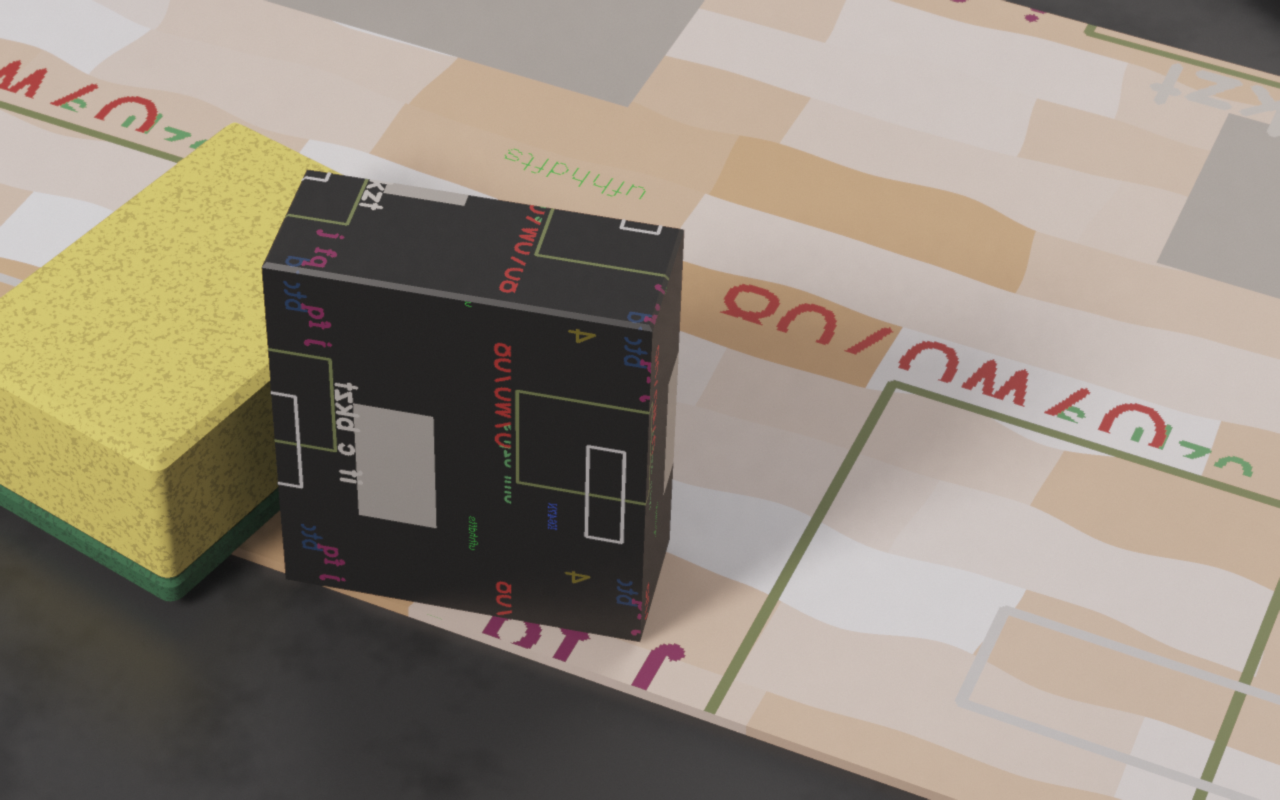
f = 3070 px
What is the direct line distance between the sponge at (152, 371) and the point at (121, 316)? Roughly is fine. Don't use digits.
Two centimetres.

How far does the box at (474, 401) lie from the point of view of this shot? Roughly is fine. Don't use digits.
Fifty-eight centimetres.

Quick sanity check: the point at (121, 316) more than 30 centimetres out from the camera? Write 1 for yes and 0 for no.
1

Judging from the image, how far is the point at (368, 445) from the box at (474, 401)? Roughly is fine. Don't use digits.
Three centimetres.

